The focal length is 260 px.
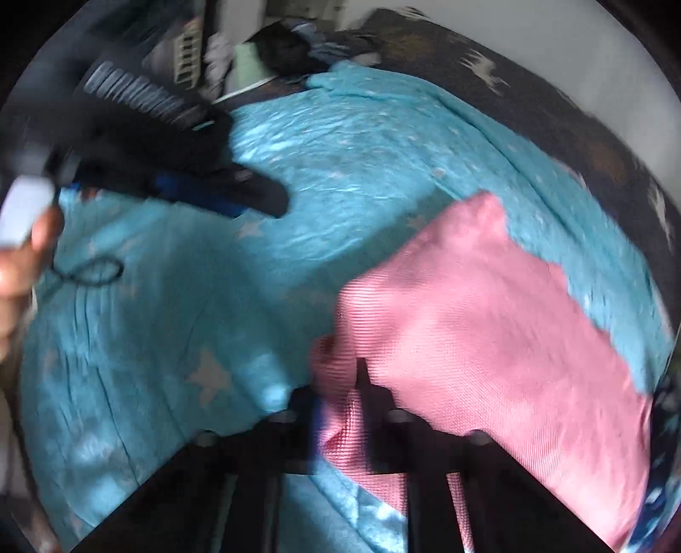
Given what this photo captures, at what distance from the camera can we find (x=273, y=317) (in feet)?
0.425

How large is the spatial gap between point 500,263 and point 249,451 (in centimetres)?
19.1

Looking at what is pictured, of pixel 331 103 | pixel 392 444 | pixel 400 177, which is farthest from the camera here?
pixel 331 103

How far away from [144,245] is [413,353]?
212mm

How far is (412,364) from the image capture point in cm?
11.0

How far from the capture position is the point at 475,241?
0.571 feet

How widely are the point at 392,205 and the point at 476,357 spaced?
0.486 feet

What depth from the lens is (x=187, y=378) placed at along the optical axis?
103 mm

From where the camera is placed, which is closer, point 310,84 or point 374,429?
point 374,429

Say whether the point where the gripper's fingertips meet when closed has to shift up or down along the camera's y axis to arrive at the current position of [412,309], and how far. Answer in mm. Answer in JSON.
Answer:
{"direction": "up", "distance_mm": 32}

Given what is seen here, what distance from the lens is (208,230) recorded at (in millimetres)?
173

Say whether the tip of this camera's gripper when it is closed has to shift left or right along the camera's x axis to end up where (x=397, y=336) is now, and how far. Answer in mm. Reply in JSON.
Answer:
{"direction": "right", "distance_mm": 23}

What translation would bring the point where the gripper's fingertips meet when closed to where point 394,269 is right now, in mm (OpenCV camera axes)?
(25, -52, 4)

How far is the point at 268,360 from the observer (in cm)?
11.4

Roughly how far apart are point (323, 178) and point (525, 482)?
0.260m

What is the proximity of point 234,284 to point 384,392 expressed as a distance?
0.100m

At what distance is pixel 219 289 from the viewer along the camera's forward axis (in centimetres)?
13.7

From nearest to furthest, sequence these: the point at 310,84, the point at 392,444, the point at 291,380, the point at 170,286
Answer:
the point at 392,444
the point at 291,380
the point at 170,286
the point at 310,84

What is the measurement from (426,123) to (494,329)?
0.699 metres

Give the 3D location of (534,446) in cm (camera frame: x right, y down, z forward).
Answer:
(9.6, 7.3, 9.0)

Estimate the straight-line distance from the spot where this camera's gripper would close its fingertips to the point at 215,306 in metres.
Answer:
0.077

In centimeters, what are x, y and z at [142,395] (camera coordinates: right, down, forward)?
(-9.7, 4.6, 9.4)

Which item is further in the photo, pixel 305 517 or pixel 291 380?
pixel 291 380

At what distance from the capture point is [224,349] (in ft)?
0.378

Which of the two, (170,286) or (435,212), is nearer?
(170,286)

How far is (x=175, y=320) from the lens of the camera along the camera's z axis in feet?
0.397

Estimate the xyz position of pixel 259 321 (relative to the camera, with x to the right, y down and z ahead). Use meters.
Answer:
(-0.042, 0.011, 0.127)
